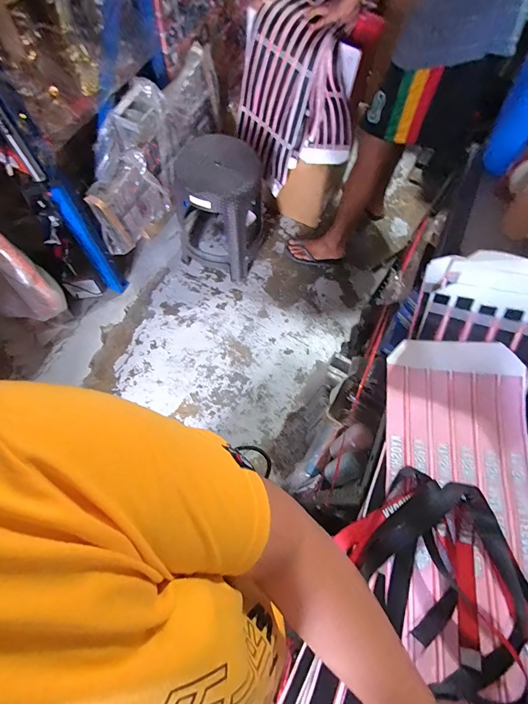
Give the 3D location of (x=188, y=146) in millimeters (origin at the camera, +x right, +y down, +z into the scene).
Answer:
(-282, -765, 1329)

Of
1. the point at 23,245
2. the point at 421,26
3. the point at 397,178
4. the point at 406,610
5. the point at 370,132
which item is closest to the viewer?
the point at 406,610

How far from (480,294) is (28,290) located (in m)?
1.196

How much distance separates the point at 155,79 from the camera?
3.886 feet

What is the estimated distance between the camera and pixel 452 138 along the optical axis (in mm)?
1818

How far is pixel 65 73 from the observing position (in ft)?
3.447

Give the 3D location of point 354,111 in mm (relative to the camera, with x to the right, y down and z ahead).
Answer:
(406, -1085, 1607)

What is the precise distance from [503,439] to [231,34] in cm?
180.9

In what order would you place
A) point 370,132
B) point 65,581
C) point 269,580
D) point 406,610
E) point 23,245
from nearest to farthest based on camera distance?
point 65,581 → point 269,580 → point 406,610 → point 370,132 → point 23,245

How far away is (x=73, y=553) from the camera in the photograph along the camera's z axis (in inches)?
5.54

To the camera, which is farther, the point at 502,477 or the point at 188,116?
the point at 188,116

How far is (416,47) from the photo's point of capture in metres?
1.060

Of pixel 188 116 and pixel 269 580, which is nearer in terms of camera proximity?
pixel 269 580

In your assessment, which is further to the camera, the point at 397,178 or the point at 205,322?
the point at 397,178

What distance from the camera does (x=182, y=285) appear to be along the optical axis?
5.145ft

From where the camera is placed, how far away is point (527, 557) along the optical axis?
18.81 inches

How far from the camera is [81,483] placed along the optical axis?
0.152m

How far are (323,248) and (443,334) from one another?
3.659 feet

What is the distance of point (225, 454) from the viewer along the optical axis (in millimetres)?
275

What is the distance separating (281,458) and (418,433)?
2.729ft

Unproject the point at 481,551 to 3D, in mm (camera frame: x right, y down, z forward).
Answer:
(298, 273, 488)

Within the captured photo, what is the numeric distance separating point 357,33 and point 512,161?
3.100 feet

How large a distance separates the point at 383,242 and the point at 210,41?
109.9 centimetres
